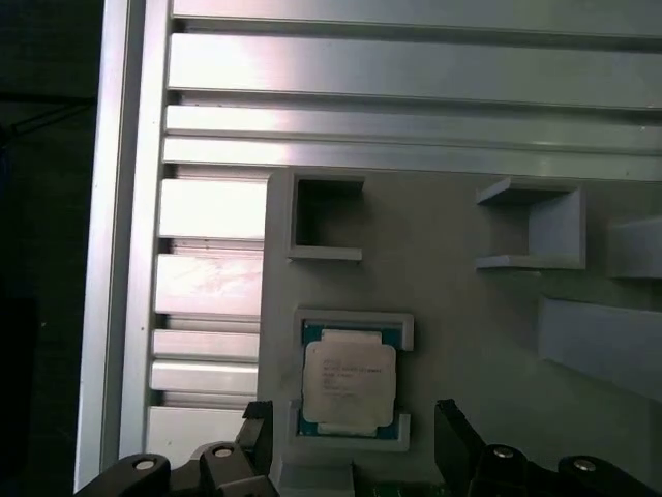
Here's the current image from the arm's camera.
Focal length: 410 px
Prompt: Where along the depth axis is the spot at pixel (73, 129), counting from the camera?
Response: 107.9 centimeters

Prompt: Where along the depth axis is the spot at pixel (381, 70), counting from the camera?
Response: 22.0 centimeters

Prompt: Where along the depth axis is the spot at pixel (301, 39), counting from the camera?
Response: 22.1 centimeters

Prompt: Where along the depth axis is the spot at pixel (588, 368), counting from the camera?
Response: 17.2 centimeters

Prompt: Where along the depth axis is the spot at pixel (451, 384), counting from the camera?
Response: 20.7 centimeters

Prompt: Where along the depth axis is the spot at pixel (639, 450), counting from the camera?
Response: 20.6 centimeters

